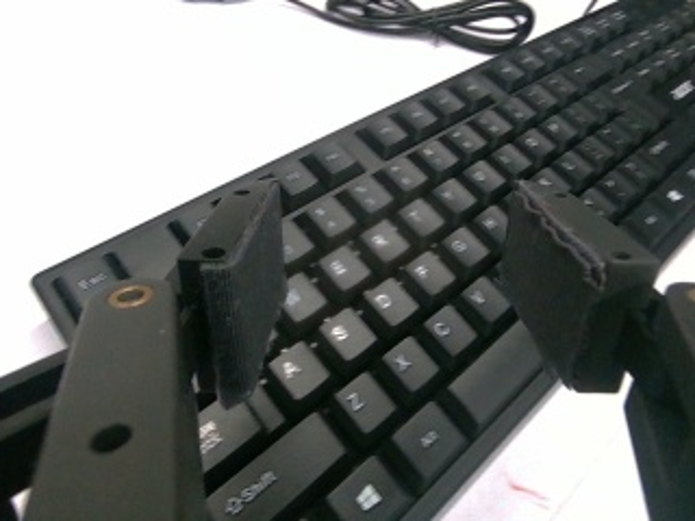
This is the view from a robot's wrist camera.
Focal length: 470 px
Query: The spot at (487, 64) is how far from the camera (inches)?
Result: 9.3
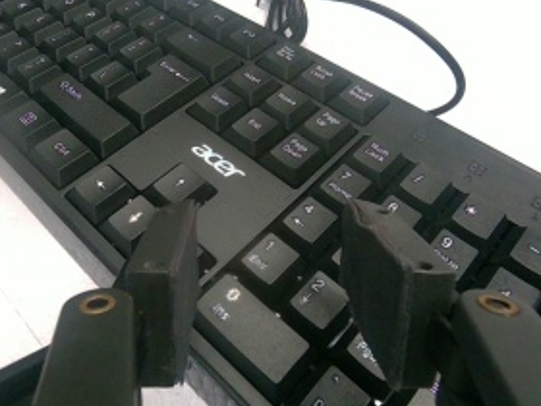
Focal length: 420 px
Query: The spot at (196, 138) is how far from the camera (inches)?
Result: 6.2
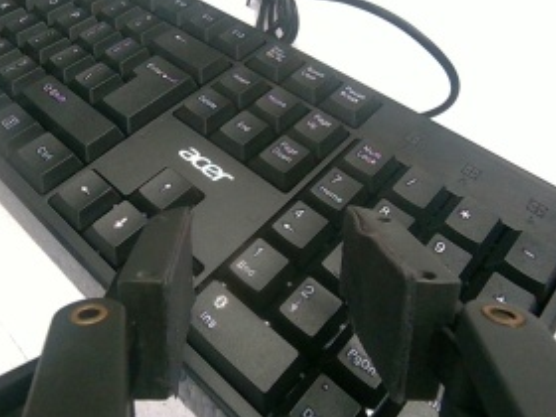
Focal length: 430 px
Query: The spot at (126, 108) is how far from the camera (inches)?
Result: 6.3
